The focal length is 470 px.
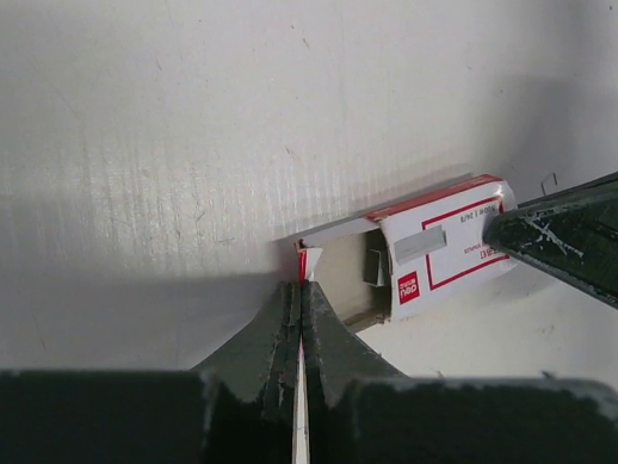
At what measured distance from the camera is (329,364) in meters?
0.082

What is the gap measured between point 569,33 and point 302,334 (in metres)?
0.228

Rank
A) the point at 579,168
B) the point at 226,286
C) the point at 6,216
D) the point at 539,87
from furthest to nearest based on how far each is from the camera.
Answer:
the point at 579,168
the point at 539,87
the point at 226,286
the point at 6,216

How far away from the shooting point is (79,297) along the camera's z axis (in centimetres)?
11.8

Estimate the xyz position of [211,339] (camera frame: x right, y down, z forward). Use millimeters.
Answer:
(-29, 32, 140)

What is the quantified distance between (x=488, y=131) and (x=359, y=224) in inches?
3.48

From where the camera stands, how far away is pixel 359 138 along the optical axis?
0.545 ft

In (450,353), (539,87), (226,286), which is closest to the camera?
(226,286)

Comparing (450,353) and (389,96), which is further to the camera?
(450,353)

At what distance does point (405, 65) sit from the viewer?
17.5cm

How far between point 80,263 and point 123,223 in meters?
0.015

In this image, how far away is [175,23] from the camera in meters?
0.126

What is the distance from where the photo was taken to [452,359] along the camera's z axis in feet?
0.681

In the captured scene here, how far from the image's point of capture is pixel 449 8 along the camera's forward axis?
0.187 meters

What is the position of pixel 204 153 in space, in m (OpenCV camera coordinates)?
(-0.030, -0.023, 0.134)

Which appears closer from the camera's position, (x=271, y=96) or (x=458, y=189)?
(x=271, y=96)

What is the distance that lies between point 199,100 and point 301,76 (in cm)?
3.6

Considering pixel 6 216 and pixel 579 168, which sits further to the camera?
pixel 579 168

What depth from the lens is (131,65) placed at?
120 millimetres

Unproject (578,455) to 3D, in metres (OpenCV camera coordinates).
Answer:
(0.017, 0.014, 0.030)

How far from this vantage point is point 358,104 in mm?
164

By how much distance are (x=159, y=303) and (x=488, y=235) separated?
0.130 meters

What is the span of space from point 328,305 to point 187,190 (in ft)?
0.169
